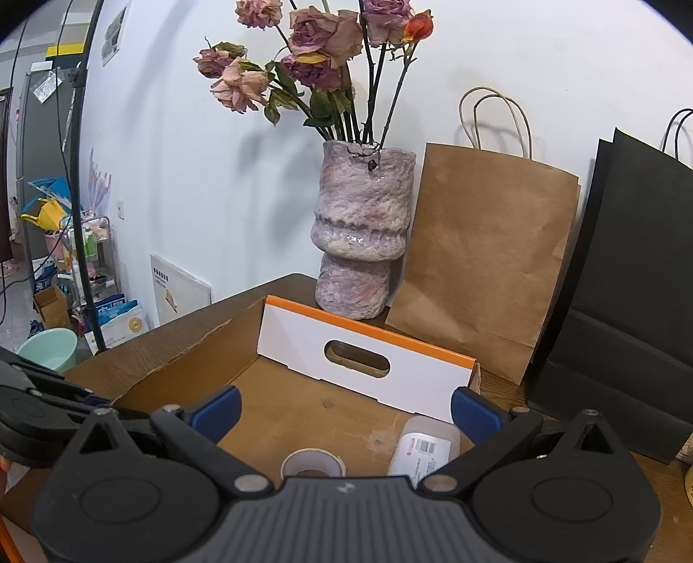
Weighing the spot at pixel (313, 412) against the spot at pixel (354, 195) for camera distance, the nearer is the spot at pixel (313, 412).
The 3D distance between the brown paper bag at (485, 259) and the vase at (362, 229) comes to 15.7 centimeters.
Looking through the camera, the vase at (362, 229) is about 39.1 centimeters away.
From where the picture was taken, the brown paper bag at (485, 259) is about 36.5 centimeters away.
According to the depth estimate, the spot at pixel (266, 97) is 34.4 centimeters from the camera.
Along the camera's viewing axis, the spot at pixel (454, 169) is 36.9 centimeters out.
